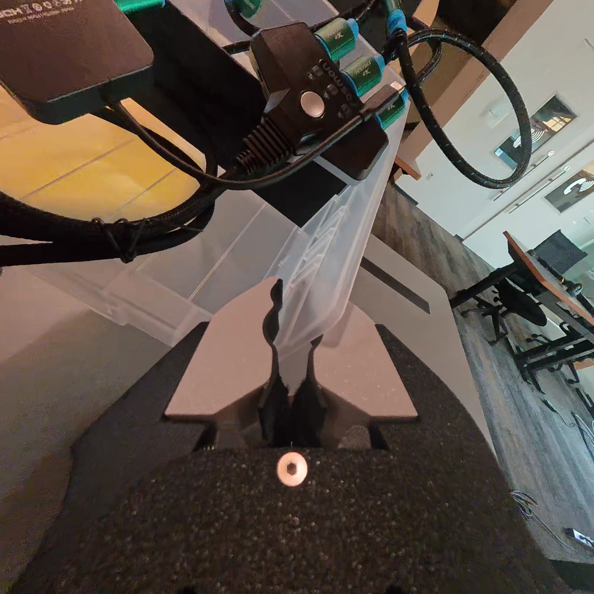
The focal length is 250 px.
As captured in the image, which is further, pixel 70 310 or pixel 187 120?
pixel 70 310

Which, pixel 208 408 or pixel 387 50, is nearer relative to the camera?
pixel 208 408

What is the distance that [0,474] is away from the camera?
151 mm

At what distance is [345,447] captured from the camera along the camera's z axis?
5.7cm

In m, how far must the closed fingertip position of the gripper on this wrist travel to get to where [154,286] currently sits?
0.112

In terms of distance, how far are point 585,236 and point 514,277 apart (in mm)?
3317

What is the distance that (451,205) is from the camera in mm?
4273

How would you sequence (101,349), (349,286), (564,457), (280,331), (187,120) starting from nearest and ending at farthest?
(349,286) < (280,331) < (187,120) < (101,349) < (564,457)

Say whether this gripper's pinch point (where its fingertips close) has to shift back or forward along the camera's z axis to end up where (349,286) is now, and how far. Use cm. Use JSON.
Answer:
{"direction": "back", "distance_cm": 5.0}

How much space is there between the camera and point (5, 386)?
172mm

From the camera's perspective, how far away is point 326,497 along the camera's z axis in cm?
4.6

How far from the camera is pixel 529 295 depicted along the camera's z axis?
267.2cm

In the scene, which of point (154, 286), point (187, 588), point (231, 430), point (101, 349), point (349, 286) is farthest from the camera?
point (101, 349)

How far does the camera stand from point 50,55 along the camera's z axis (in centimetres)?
10.1

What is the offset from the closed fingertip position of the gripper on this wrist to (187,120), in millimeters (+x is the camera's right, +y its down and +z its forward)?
(-68, -103, 13)

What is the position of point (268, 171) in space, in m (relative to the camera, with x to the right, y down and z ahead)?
(-0.017, -0.072, 0.143)

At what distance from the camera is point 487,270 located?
14.352 feet

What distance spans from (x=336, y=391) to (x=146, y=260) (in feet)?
0.645

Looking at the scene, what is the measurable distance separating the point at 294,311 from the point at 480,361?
2.706m

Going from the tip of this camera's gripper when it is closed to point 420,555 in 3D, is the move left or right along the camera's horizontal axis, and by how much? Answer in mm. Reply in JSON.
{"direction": "right", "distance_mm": 22}

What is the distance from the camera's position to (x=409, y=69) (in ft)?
0.513

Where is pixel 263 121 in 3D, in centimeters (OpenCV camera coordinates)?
(-1.9, -9.7, 13.7)

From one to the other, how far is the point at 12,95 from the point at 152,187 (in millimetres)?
114

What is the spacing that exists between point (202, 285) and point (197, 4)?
0.370 metres

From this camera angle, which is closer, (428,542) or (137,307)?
(428,542)

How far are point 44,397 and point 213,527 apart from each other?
0.219 metres

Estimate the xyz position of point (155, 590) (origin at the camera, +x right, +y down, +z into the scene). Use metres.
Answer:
(-0.021, 0.043, 0.037)
